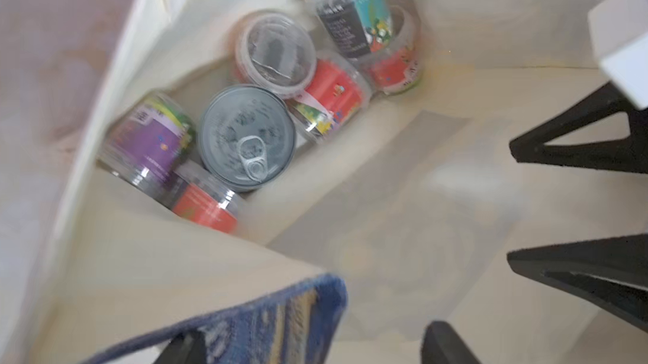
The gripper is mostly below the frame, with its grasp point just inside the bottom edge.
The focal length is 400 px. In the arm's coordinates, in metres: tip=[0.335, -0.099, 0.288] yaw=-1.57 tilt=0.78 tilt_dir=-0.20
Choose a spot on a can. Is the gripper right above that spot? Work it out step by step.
Can: pixel (247, 138)
Spot straight below the gripper: (248, 278)
Gap right in the image ≈ -0.009 m
Gap up in the image ≈ 0.099 m
Image right, in the arm's axes = (cos(yaw), sin(yaw)) = (cos(-1.57), sin(-1.57)) = (0.001, -1.000)
Image up, in the arm's axes = (-sin(yaw), cos(yaw)) = (1.000, 0.001)
Move = gap right × image right + gap up × image up = -0.009 × (0.001, -1.000) + 0.099 × (1.000, 0.001) = (0.099, 0.009) m
New position = tip + move = (0.335, -0.099) + (0.099, 0.009) = (0.434, -0.090) m
Distance to move = √(0.099² + 0.009²) = 0.099 m
Lined up (within 0.02 m)? 0.099 ≥ 0.02, so no
